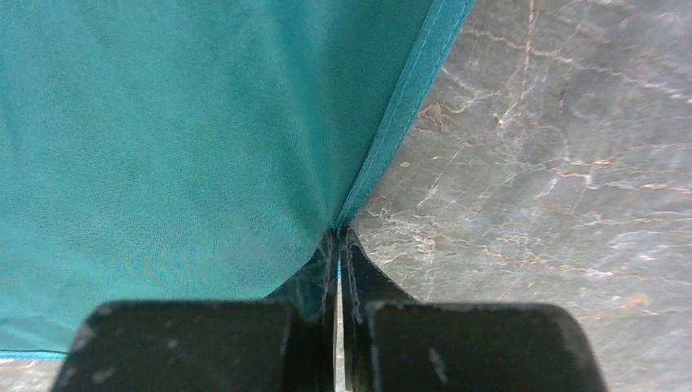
Need depth of the point at (426, 95) from the camera. (Unit: meters) A rough figure will do. Estimated at 0.12 metres.
The point at (664, 229) — depth, in meters? A rough figure will do. That's 0.19 metres.
Work out how far the point at (286, 59) is from the point at (441, 79). (Unit: meters) A rough figure will do. Somewhere around 0.05 metres.
How far off is the point at (350, 58) from whoever took this picture, in meters? A rough figure will do. 0.11 metres or so.
